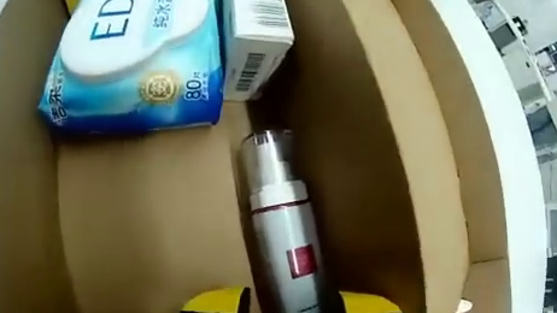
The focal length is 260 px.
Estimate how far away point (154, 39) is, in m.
0.086
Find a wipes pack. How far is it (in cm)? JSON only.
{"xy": [136, 63], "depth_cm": 8.3}
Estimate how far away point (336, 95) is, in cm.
10.2
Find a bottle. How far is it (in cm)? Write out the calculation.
Location: (281, 210)
Edges: (257, 244), (317, 233)
Size in pixels = √((317 − 257)² + (244 − 233)²) = 61 px
Actual size ≈ 3.1 cm
Depth = focal length × actual size ÷ size in pixels = 260 × 3.1 ÷ 61 = 13.2 cm
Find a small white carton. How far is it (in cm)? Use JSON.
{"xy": [257, 23], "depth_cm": 10.0}
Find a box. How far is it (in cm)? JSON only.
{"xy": [86, 240], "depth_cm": 10.7}
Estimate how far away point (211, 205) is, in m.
0.139
